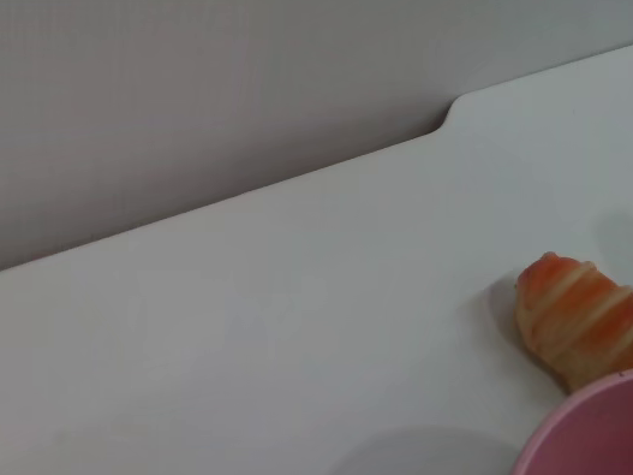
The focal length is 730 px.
Query: Looking at this photo, what's the depth of the spot at x=201, y=236?
Result: 372 mm
Query: Say which is nearer to the lens: the spot at x=293, y=426 or the spot at x=544, y=156.
Result: The spot at x=293, y=426
Query: How far is the spot at x=544, y=156 to the spot at x=293, y=426?
Result: 282 mm
